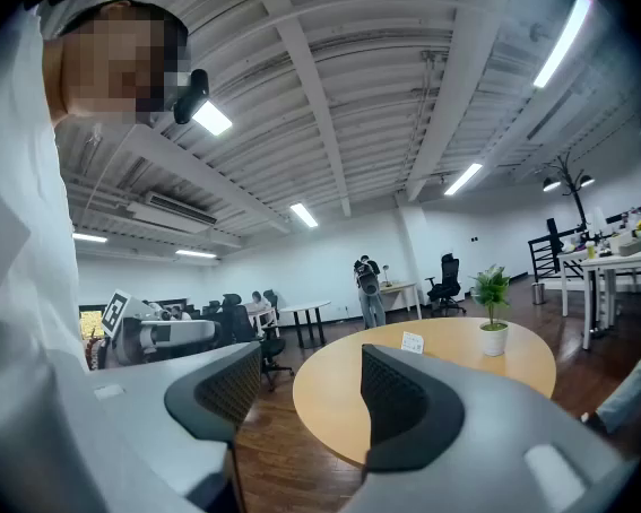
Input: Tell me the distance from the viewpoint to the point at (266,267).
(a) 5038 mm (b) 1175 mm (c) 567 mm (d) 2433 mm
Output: a
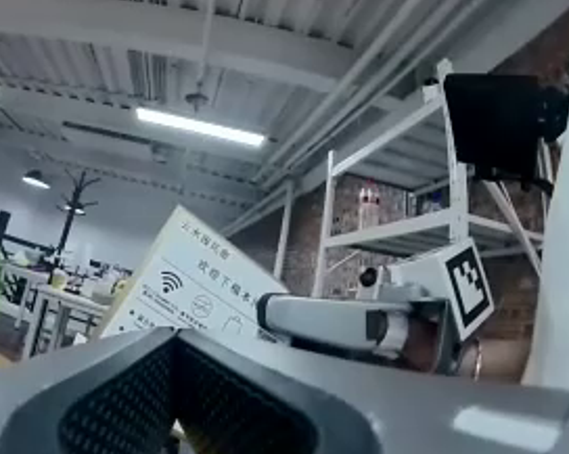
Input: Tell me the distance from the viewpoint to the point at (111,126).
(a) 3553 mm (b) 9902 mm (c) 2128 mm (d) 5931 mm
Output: a
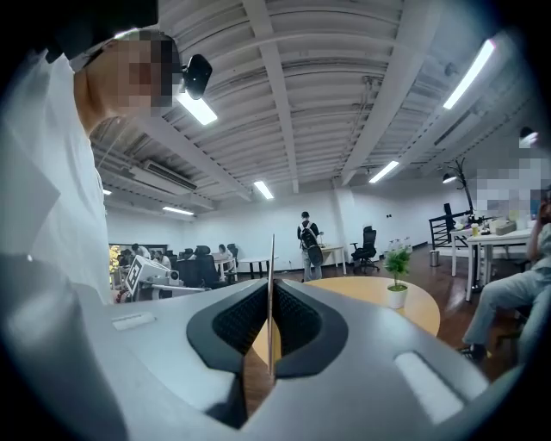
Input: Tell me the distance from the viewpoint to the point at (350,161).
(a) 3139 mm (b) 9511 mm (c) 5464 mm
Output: a
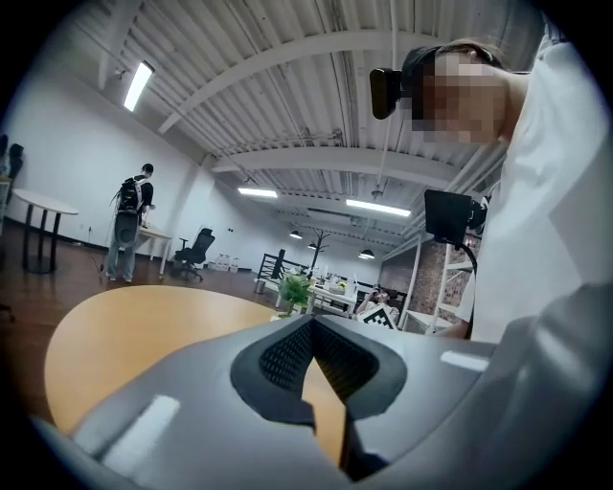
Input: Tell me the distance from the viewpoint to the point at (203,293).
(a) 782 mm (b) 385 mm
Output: a
